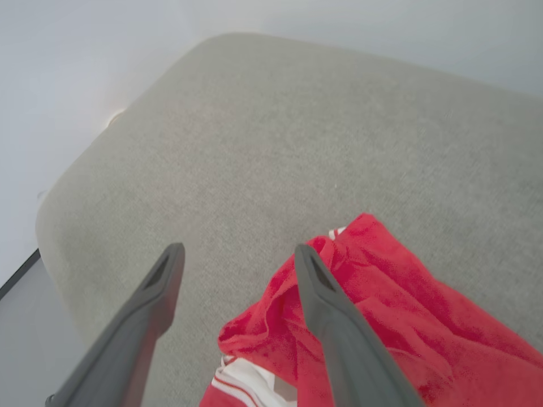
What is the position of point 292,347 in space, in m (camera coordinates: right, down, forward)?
(0.013, 0.093, 0.182)

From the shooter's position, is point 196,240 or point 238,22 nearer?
point 196,240

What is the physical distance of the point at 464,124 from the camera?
28.6 centimetres

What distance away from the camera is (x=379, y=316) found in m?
0.181

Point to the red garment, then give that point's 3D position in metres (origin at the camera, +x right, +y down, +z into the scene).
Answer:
(382, 316), at (0.068, 0.071, 0.182)

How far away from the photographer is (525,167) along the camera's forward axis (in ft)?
0.820

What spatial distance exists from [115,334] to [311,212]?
21.8 cm

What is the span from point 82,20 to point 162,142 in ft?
1.951

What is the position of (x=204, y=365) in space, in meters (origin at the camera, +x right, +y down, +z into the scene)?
(-0.058, 0.141, 0.234)

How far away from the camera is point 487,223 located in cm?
23.0

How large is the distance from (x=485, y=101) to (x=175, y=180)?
1.127 ft

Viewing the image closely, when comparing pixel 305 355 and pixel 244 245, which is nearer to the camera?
pixel 305 355

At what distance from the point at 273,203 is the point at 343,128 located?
0.374 ft

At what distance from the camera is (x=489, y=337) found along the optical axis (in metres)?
0.188

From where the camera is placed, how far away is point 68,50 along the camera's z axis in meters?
0.676

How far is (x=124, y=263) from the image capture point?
31.1cm

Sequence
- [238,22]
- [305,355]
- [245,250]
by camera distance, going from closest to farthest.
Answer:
[305,355] → [245,250] → [238,22]

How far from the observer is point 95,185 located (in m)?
0.394
